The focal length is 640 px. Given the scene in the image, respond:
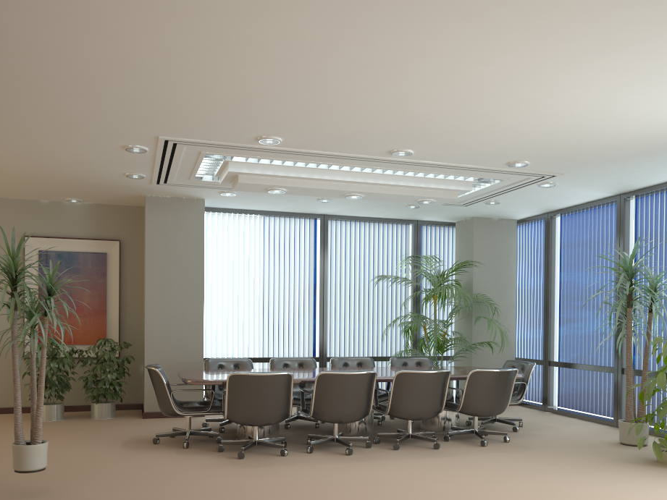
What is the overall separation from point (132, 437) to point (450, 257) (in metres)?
6.12

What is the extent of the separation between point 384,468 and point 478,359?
4.79m

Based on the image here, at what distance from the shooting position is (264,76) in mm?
4583

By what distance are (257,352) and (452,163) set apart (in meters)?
4.56

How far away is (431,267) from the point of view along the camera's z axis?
10807mm

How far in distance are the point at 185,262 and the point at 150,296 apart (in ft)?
2.20

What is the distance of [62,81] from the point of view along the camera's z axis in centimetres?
471

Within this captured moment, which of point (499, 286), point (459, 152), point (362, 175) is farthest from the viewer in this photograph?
point (499, 286)

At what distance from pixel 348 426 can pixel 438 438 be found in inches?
41.4

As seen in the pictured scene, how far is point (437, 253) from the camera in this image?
1091 cm

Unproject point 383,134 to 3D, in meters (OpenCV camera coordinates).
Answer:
(0.45, -1.03, 5.91)

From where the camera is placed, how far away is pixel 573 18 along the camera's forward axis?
3.71 meters

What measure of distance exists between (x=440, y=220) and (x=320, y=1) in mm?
7452

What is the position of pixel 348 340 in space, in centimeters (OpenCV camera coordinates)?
(25, 147, 1032)

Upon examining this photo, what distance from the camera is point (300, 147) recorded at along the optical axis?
6365 mm

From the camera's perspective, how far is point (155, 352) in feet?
28.3

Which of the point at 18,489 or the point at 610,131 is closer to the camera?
the point at 18,489

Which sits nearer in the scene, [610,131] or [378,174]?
[610,131]

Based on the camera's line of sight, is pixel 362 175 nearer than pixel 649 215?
Yes

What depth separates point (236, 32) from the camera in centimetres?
391

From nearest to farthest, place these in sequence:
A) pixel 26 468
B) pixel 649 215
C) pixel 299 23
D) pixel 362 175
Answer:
1. pixel 299 23
2. pixel 26 468
3. pixel 362 175
4. pixel 649 215

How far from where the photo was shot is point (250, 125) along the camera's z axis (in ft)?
18.7

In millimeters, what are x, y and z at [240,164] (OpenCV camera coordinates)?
(-993, -904, 7001)
